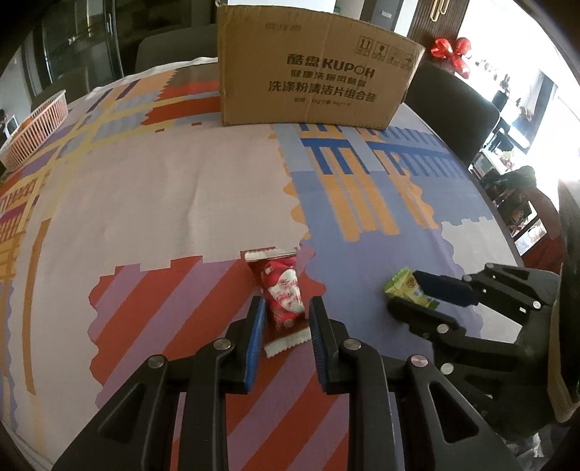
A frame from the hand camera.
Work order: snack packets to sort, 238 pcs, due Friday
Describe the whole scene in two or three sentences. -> A black gripper reaches over a table with a colourful patterned covering, where a red-and-white packet lies between its fingers. A second black gripper on the right is at a small green packet. A cardboard box with printed writing stands at the far side of the table, with dark chairs behind it.
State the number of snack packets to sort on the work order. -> 238 pcs
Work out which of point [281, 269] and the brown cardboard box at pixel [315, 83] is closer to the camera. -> Point [281, 269].
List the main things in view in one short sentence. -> A table with a patterned covering, a cardboard box, a red-and-white packet, a small green packet, a basket, dark chairs, a red bow and black robot grippers are in view.
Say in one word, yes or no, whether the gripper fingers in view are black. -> Yes
